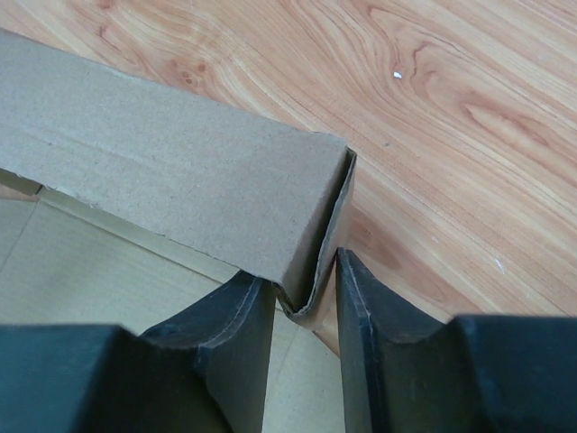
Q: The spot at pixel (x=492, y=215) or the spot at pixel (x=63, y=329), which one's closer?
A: The spot at pixel (x=63, y=329)
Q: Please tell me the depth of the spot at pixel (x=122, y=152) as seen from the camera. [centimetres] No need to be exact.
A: ~12 cm
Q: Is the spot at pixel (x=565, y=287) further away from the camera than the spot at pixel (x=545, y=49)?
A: Nope
